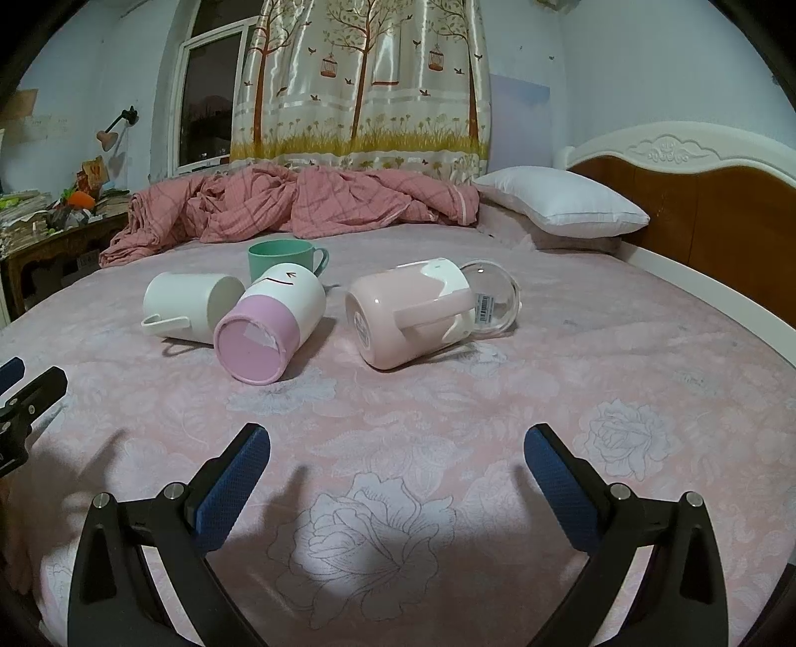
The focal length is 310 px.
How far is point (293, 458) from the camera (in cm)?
15.2
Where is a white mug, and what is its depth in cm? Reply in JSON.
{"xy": [183, 306], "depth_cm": 25.3}
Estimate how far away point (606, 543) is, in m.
0.044
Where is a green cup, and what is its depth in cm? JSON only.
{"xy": [272, 257], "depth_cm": 33.8}
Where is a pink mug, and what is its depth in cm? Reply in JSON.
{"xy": [404, 313], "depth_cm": 23.1}
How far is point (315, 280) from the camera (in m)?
0.288
